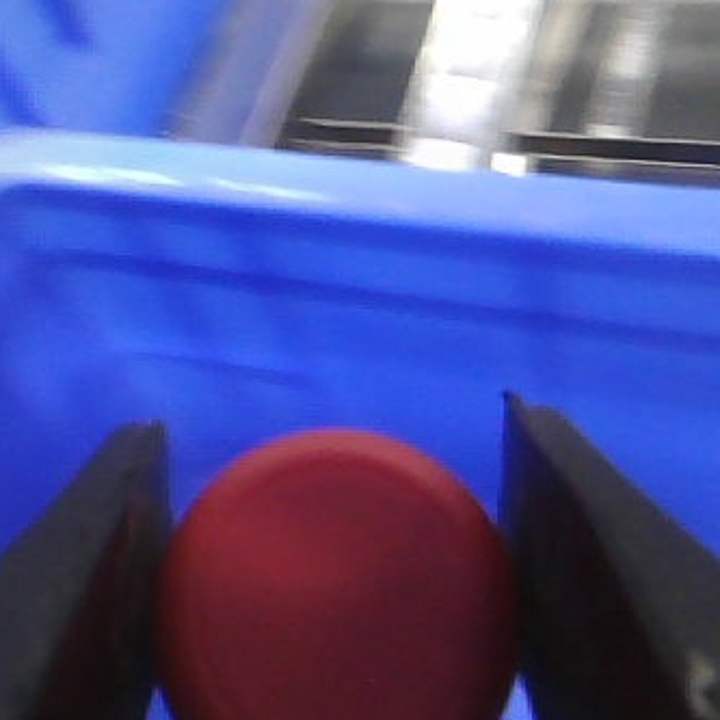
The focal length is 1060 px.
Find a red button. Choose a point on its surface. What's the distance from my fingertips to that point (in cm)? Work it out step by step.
Where the fingertips would meet: pixel (336, 494), depth ≈ 11.7 cm
Red button: pixel (338, 584), depth ≈ 9.7 cm
Ahead = object depth - fingertip depth = 9.7 - 11.7 = -2.0 cm
Right of the fingertips ≈ 0.0 cm
Down from the fingertips ≈ 0.3 cm
Distance = sqrt(ahead^2 + right^2 + down^2) = sqrt((-2.0)^2 + 0.0^2 + 0.3^2) = 2.0 cm
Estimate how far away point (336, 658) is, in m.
0.094
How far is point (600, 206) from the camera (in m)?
0.190
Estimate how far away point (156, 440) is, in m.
0.115
